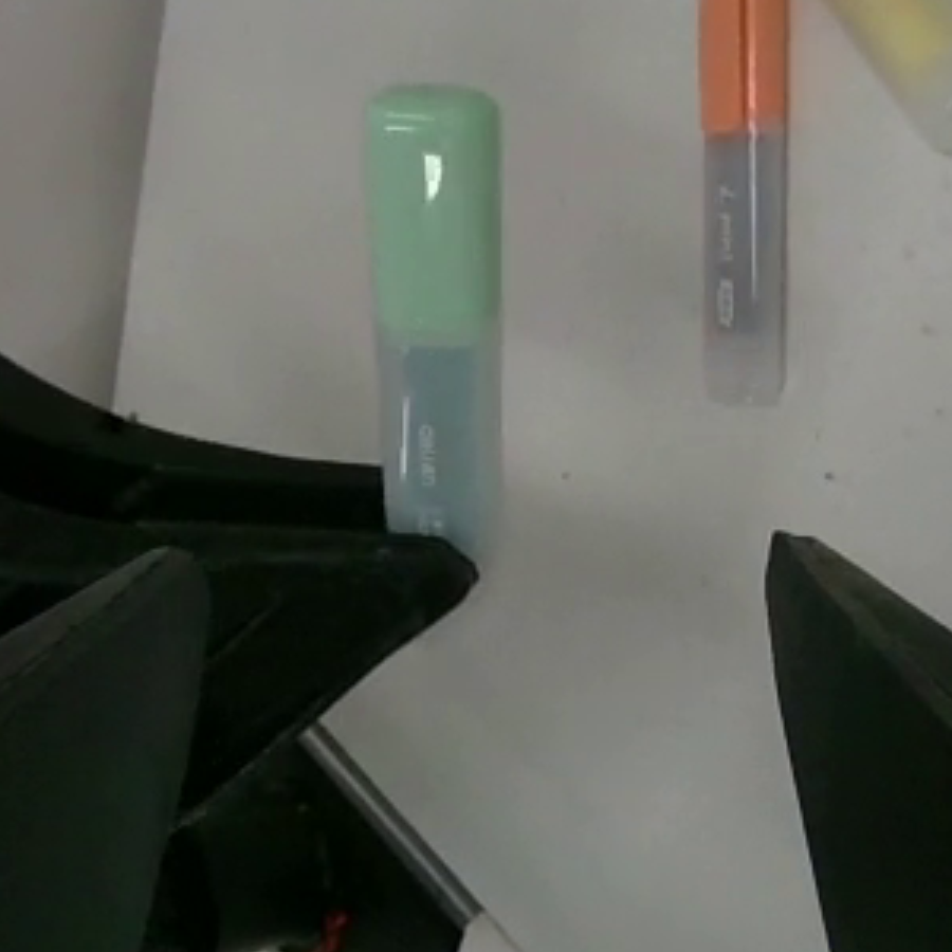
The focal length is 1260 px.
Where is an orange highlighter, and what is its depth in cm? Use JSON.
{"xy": [747, 7], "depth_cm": 33.3}
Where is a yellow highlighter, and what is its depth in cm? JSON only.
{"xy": [937, 61], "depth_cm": 30.1}
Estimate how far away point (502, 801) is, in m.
0.448
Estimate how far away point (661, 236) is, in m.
0.377
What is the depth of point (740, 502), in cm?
35.7
